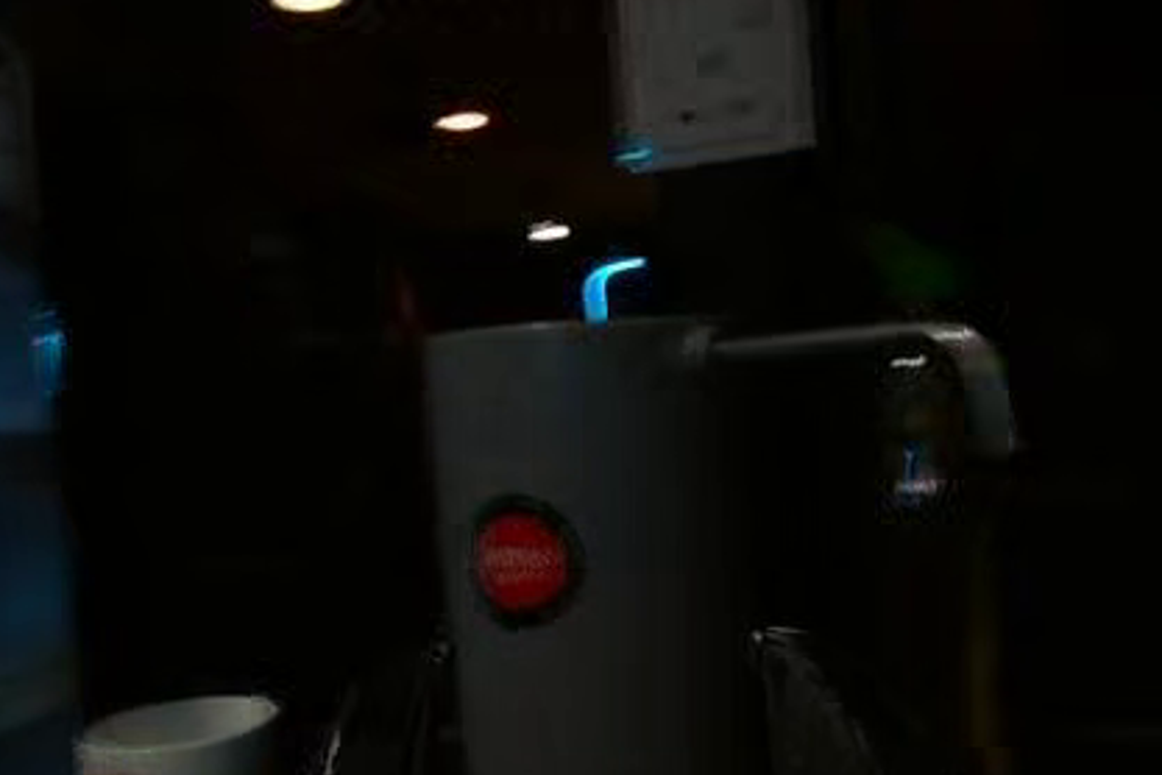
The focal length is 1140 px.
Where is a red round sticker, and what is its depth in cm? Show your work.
Position in the image: (528, 567)
Edges: (526, 505), (526, 620)
Apparent span = 620 − 505 = 115 px
Physical span ≈ 4.0 cm
Depth = focal length × physical span / apparent span = 1140 × 4.0 / 115 = 39.7 cm
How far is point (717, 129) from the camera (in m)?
0.51
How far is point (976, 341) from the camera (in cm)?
34.6
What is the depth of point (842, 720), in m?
0.09
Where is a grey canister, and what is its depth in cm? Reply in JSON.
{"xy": [578, 433], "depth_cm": 39.4}
